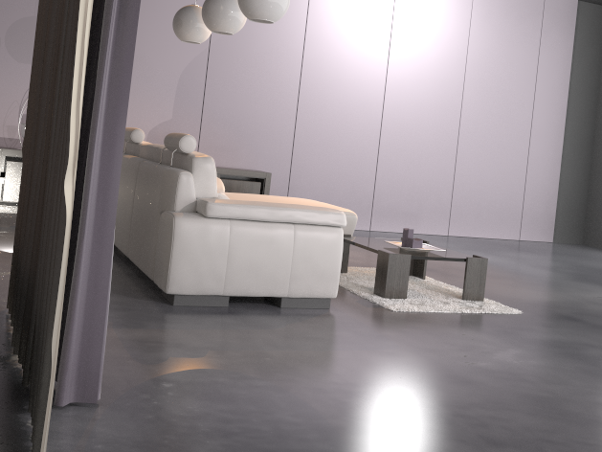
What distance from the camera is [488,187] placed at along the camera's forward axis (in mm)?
9833

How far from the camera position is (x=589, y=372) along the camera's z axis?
12.3 feet

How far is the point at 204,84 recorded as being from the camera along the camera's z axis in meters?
8.49

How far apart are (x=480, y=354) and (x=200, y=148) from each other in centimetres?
520

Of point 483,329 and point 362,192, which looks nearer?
point 483,329

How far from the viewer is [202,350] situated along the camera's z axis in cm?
353

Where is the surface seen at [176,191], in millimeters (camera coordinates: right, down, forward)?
(-637, -183, 4428)

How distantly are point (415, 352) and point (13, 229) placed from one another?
3.90 meters

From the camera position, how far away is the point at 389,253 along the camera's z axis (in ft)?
16.5

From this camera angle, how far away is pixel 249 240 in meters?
4.40

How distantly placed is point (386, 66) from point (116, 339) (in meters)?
6.24

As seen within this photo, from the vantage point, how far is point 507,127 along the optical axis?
32.2ft

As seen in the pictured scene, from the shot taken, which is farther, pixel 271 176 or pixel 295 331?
pixel 271 176

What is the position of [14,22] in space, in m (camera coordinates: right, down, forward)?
(-2.61, -1.86, 7.81)

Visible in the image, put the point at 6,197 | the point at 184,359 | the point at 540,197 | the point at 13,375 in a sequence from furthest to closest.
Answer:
the point at 540,197 > the point at 6,197 > the point at 184,359 > the point at 13,375

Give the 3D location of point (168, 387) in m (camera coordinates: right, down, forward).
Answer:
(-0.44, 0.54, 2.99)

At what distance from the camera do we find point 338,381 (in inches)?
128

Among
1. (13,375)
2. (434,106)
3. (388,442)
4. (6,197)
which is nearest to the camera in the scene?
(388,442)

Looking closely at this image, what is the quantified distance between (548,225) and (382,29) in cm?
323

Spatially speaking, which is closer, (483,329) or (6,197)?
(483,329)

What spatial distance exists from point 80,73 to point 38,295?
732 mm

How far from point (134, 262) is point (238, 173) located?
3.33 metres

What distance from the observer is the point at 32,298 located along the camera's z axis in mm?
2972
